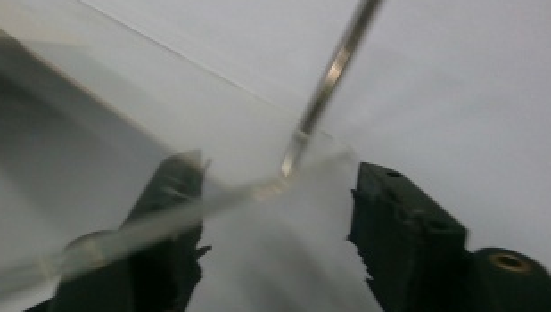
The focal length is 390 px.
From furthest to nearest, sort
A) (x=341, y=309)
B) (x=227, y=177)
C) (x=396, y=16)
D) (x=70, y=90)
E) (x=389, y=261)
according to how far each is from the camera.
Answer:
(x=396, y=16) → (x=70, y=90) → (x=227, y=177) → (x=341, y=309) → (x=389, y=261)

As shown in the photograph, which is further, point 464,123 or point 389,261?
point 464,123

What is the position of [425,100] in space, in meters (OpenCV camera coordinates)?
(0.061, -0.023, 0.168)

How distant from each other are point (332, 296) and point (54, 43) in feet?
0.60

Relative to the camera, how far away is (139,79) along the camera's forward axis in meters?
0.18

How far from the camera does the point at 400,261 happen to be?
78 mm

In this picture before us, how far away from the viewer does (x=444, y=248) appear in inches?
2.79

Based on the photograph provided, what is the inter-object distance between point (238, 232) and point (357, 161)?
5.3 cm

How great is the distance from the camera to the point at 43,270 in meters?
0.11

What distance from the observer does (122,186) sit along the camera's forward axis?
14.5cm

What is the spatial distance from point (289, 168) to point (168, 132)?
53mm

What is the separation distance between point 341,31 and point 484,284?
15.5 centimetres

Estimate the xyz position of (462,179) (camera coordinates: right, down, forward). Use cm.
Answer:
(6.7, 0.9, 14.6)

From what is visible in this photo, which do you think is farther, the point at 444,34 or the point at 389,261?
the point at 444,34

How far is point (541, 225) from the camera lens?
0.14 metres

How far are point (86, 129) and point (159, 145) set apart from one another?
0.04 m

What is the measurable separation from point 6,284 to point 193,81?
0.11 meters

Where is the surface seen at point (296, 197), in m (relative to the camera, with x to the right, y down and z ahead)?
(0.007, 0.015, 0.142)

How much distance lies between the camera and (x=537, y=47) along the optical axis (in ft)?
0.61

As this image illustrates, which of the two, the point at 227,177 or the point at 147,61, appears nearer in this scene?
the point at 227,177

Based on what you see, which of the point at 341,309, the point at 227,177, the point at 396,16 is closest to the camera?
the point at 341,309

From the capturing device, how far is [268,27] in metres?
0.20

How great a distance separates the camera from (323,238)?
13.3 centimetres
